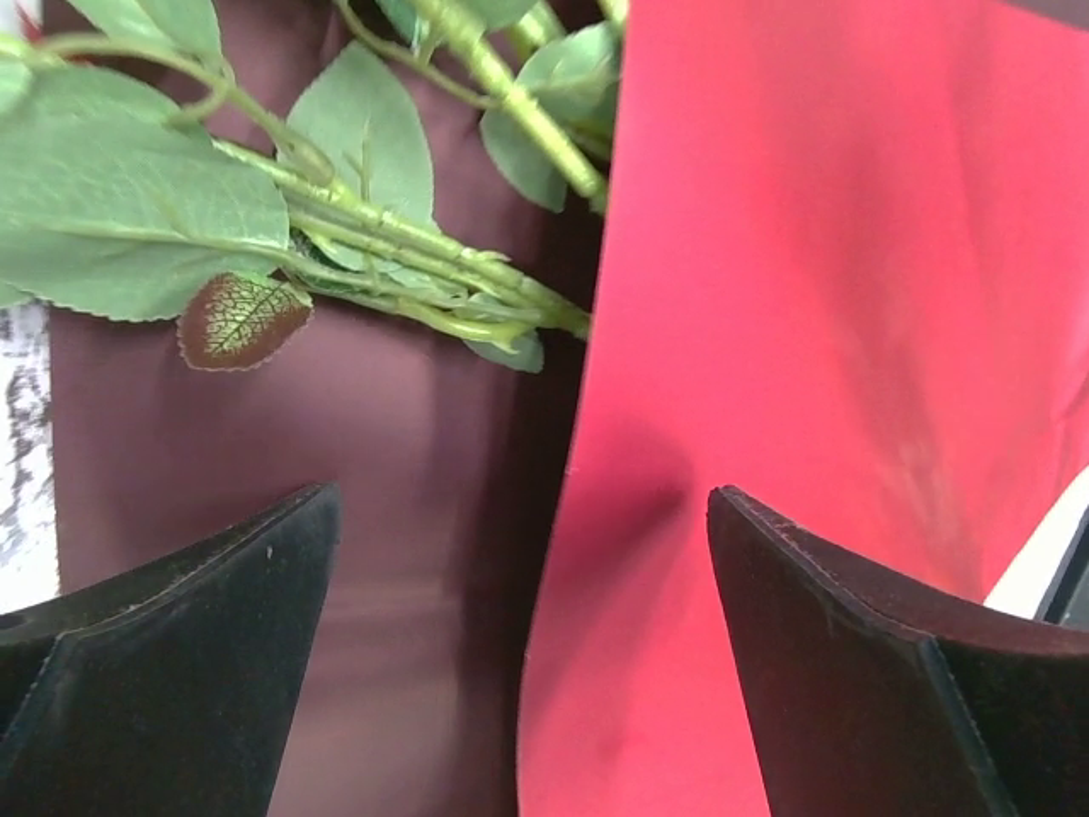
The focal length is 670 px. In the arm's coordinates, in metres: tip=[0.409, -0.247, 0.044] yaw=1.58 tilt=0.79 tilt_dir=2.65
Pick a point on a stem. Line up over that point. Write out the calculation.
Stem: pixel (460, 26)
Spot straight below the gripper: (484, 474)
Gap right in the image ≈ -0.017 m
Gap up in the image ≈ 0.089 m
Image right, in the arm's axes = (cos(yaw), sin(yaw)) = (cos(1.58), sin(1.58)) = (-0.009, 1.000)
Image up, in the arm's axes = (-sin(yaw), cos(yaw)) = (-1.000, -0.009)
Move = gap right × image right + gap up × image up = -0.017 × (-0.009, 1.000) + 0.089 × (-1.000, -0.009) = (-0.089, -0.018) m
New position = tip + move = (0.409, -0.247) + (-0.089, -0.018) = (0.320, -0.265) m
Distance to move = √((-0.089)² + (-0.018)²) = 0.091 m
Lined up before moving (within 0.02 m)? 0.091 ≥ 0.02, so no
